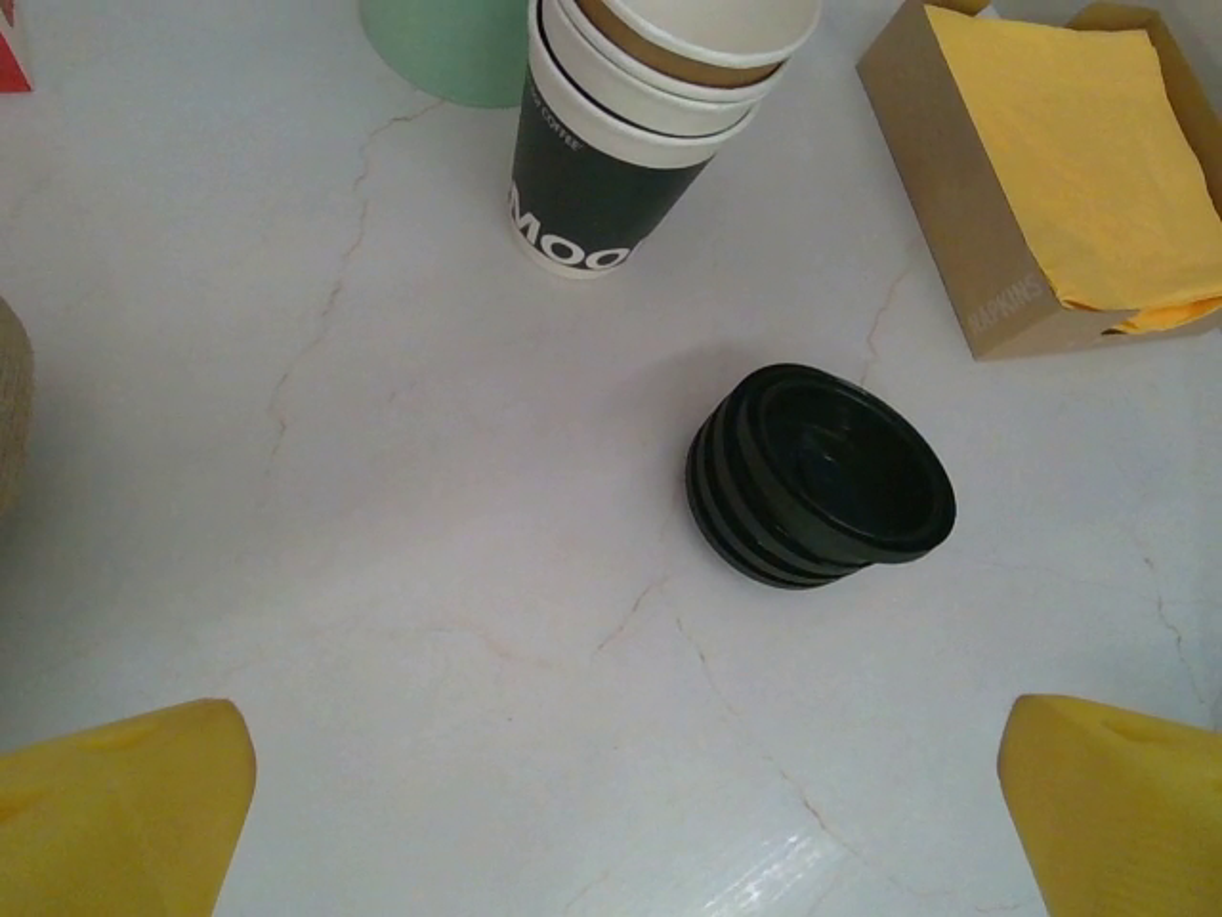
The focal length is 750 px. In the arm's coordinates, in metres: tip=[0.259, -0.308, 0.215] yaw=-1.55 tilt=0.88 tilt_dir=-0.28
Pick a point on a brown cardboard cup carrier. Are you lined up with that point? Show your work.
Brown cardboard cup carrier: at (14, 344)
Where the gripper would land, going straight down: (441, 752)
Error right in the image ≈ -0.137 m
Error up in the image ≈ 0.110 m
Image right, in the arm's axes = (cos(yaw), sin(yaw)) = (cos(-1.55), sin(-1.55)) = (0.021, -1.000)
Image up, in the arm's axes = (-sin(yaw), cos(yaw)) = (1.000, 0.021)
Move = error right × image right + error up × image up = -0.137 × (0.021, -1.000) + 0.110 × (1.000, 0.021) = (0.107, 0.139) m
Goal = tip + move = (0.259, -0.308) + (0.107, 0.139) = (0.366, -0.169) m
Length of the move = √(0.107² + 0.139²) = 0.175 m
Lined up (within 0.02 m)? 0.175 ≥ 0.02, so no
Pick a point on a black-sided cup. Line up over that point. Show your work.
Black-sided cup: at (600, 180)
Where the gripper would land, going straight down: (441, 752)
Error right in the image ≈ 0.035 m
Error up in the image ≈ 0.195 m
Image right, in the arm's axes = (cos(yaw), sin(yaw)) = (cos(-1.55), sin(-1.55)) = (0.021, -1.000)
Image up, in the arm's axes = (-sin(yaw), cos(yaw)) = (1.000, 0.021)
Move = error right × image right + error up × image up = 0.035 × (0.021, -1.000) + 0.195 × (1.000, 0.021) = (0.196, -0.031) m
Goal = tip + move = (0.259, -0.308) + (0.196, -0.031) = (0.455, -0.339) m
Length of the move = √(0.196² + (-0.031)²) = 0.198 m
Lined up before the move (within 0.02 m)? 0.198 ≥ 0.02, so no
